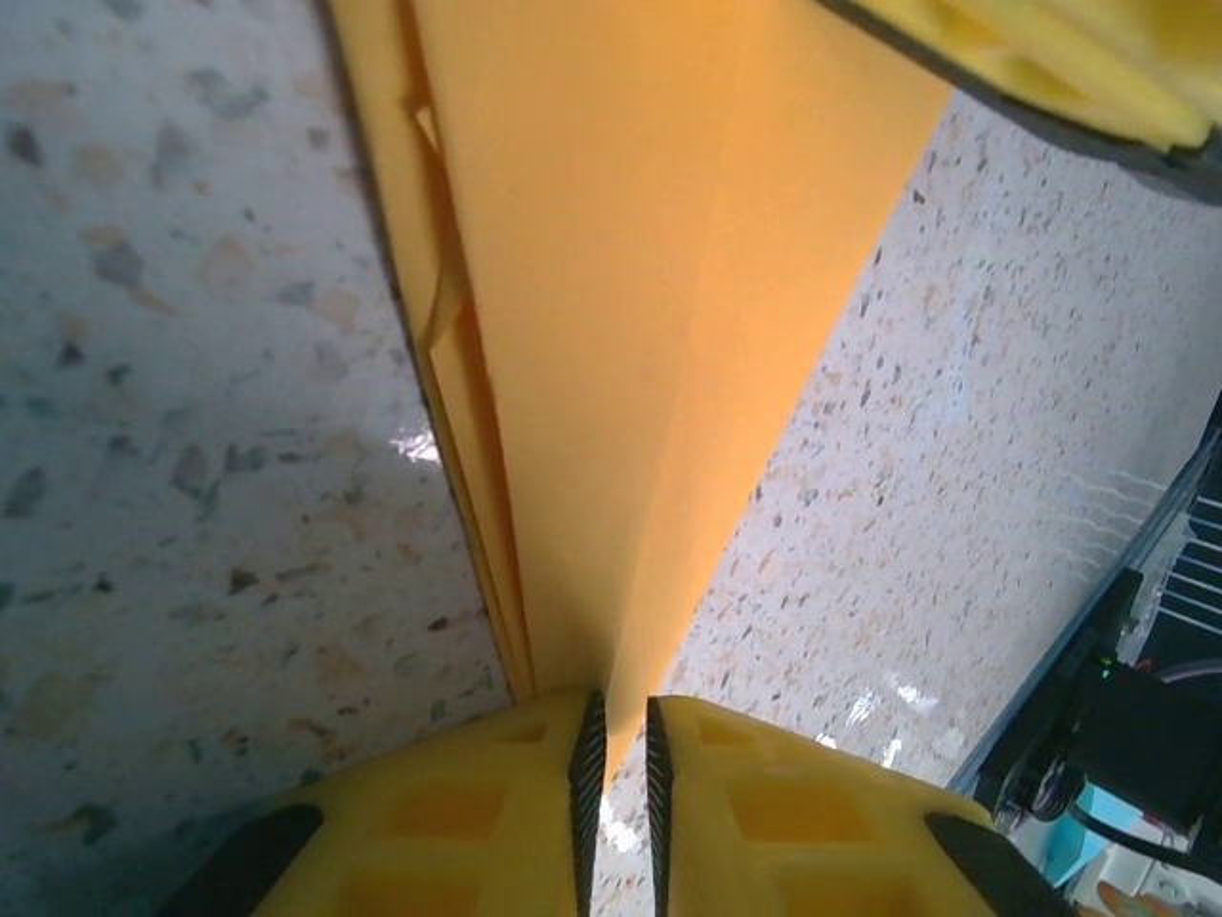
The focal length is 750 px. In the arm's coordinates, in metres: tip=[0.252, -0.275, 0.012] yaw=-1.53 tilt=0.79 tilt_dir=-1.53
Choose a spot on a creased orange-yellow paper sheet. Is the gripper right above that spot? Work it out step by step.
Creased orange-yellow paper sheet: pixel (638, 195)
Going straight down, the gripper lands at: (605, 718)
Offset right in the picture ≈ 0.003 m
Offset up in the picture ≈ 0.064 m
Picture right, in the arm's axes = (cos(yaw), sin(yaw)) = (cos(-1.53), sin(-1.53)) = (0.041, -0.999)
Picture up, in the arm's axes = (-sin(yaw), cos(yaw)) = (0.999, 0.041)
Move = offset right × picture right + offset up × picture up = 0.003 × (0.041, -0.999) + 0.064 × (0.999, 0.041) = (0.064, 0.000) m
Target = tip + move = (0.252, -0.275) + (0.064, 0.000) = (0.316, -0.275) m
Length of the move = √(0.064² + 0.000²) = 0.064 m
Lined up (within 0.02 m)? 0.064 ≥ 0.02, so no
